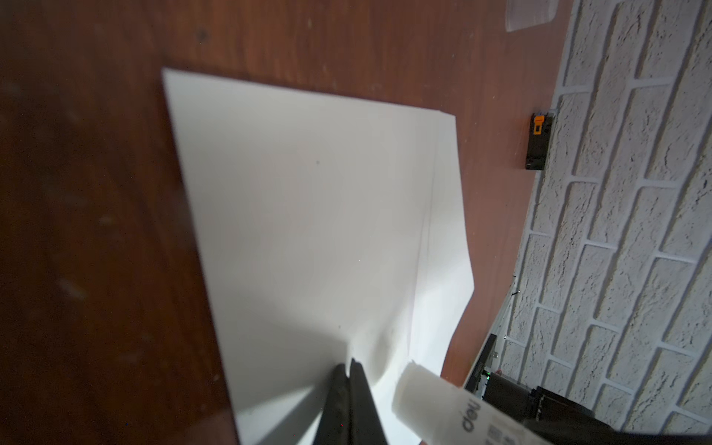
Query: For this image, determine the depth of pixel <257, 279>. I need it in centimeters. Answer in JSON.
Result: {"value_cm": 6.1}
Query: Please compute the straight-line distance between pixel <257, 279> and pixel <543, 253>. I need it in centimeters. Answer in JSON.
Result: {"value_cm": 67.4}
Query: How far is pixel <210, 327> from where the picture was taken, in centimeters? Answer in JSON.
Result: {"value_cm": 5.5}
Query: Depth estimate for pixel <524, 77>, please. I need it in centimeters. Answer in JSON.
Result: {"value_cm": 24.5}
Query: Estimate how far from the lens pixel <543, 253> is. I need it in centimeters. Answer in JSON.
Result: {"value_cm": 55.7}
